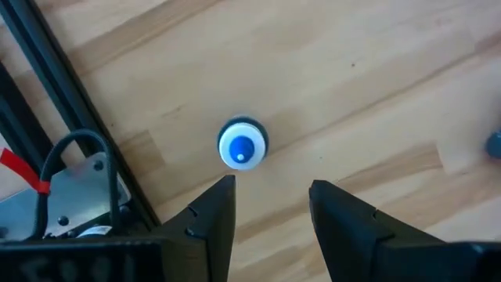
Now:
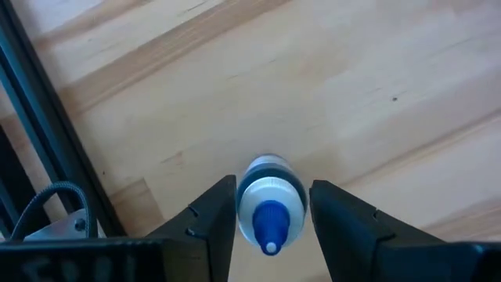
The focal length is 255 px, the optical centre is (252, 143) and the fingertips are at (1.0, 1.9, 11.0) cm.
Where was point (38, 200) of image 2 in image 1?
[58, 147]
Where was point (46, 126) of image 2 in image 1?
[63, 83]
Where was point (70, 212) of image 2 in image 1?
[87, 155]
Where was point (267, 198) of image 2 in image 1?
[240, 134]
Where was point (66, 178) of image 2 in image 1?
[84, 127]
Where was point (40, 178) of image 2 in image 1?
[57, 131]
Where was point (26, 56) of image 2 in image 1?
[36, 19]
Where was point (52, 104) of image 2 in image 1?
[64, 64]
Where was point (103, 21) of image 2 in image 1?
out of view
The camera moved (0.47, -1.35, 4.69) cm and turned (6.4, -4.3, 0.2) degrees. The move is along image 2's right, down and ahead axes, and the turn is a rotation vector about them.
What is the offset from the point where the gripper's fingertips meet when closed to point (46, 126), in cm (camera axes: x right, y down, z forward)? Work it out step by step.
Match in image 1: (63, 83)
Lens distortion: small
Corrected for the turn = (63, 83) rotated by (-6.4, 4.3, -0.2) degrees = (94, 115)
Disparity in x = 94 - 46 = 48 px
Pixels from centre = 94 - 252 = -158 px
Depth = (focal length * move right - pixels from centre * move ahead) / disparity = (255 * 0.47 - (-158) * 4.69) / 48 = (119.85 - (-741.02)) / 48 = 860.87 / 48 = 17.9 cm
Right of the camera ≈ -14.7 cm
Down from the camera ≈ -1.2 cm
Offset = (right, down, depth) - fingertips = (-14.7, -1.2, 17.9) - (1.0, 1.9, 11.0) = (-15.7, -3.1, 6.9) cm
Would the fingertips close on that exact spot? no
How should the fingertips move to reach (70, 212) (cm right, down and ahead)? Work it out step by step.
Match in image 1: (87, 155)
Lens distortion: small
Corrected for the turn = (87, 155) rotated by (-6.4, 4.3, -0.2) degrees = (111, 183)
Disparity in x = 111 - 70 = 41 px
Pixels from centre = 111 - 252 = -141 px
Depth = (focal length * move right - pixels from centre * move ahead) / disparity = (255 * 0.47 - (-141) * 4.69) / 41 = (119.85 - (-661.29)) / 41 = 781.14 / 41 = 19.1 cm
Right of the camera ≈ -13.9 cm
Down from the camera ≈ 5.2 cm
Offset = (right, down, depth) - fingertips = (-13.9, 5.2, 19.1) - (1.0, 1.9, 11.0) = (-14.9, 3.3, 8.1) cm
Would the fingertips close on that exact spot? no
